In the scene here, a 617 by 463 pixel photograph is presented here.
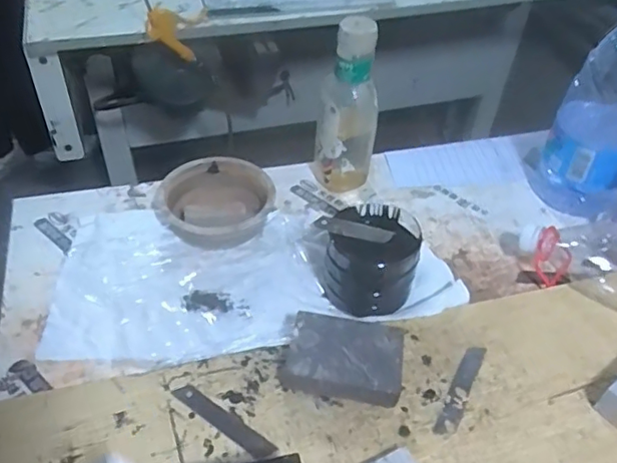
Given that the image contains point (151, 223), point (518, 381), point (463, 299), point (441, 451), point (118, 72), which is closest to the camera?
point (441, 451)

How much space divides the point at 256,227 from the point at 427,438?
29.3 cm

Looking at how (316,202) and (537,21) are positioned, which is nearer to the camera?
(316,202)

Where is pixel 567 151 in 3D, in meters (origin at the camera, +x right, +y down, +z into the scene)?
(0.303, -0.093, 0.698)

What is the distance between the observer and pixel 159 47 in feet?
3.48

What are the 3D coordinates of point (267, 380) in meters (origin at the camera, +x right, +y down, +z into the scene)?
(-0.037, 0.134, 0.527)

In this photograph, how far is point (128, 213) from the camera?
68.6 centimetres

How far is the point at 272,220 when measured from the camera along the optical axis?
678 millimetres

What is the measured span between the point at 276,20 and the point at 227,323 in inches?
26.18

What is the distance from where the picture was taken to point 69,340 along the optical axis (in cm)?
56.0

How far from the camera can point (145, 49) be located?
106.6 centimetres

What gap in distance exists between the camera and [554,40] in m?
1.73

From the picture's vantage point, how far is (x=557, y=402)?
527mm

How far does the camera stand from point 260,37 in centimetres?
109.8

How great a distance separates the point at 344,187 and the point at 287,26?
0.46m

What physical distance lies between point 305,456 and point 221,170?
1.206ft

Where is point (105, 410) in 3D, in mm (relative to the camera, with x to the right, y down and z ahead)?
(-173, 152, 497)

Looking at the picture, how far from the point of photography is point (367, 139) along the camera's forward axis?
0.71 m

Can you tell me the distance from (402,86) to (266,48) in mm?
746

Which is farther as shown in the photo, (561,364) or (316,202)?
(316,202)

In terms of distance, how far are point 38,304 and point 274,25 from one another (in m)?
0.68

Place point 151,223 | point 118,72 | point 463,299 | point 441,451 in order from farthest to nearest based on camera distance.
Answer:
point 118,72
point 151,223
point 463,299
point 441,451

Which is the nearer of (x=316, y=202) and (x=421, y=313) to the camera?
(x=421, y=313)
